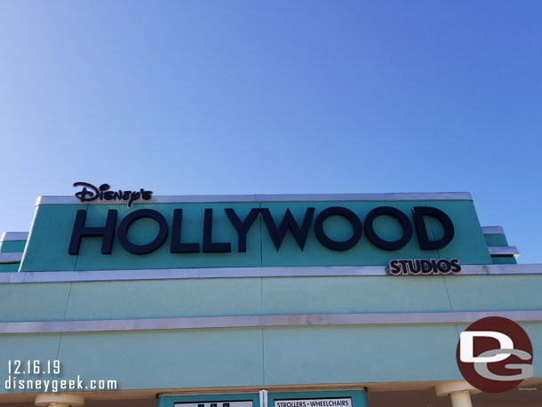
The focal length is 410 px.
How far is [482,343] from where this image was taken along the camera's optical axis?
11.4 meters

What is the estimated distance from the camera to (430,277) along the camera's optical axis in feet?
40.5

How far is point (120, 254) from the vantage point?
489 inches

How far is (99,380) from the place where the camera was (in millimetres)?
10680

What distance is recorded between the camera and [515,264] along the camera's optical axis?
12656mm

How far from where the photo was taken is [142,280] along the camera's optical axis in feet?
39.1

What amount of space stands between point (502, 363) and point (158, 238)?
10.5 metres

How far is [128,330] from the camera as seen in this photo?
11211 mm

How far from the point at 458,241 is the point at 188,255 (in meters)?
8.59

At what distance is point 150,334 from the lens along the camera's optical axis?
443 inches

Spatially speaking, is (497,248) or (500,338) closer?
(500,338)

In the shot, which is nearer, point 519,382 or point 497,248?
point 519,382

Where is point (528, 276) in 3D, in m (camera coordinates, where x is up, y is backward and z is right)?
(-2.23, -12.38, 7.83)

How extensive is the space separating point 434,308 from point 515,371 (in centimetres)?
258

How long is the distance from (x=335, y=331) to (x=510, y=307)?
525 centimetres

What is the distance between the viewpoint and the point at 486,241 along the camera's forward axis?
45.9 ft

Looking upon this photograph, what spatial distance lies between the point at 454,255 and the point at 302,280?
16.3 feet

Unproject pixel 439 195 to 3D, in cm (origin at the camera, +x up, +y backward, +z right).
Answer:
(29, -1386, 573)

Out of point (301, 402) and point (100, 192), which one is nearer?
point (301, 402)

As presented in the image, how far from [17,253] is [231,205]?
6893mm

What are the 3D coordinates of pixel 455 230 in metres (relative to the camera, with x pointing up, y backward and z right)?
(-0.88, -13.29, 6.02)
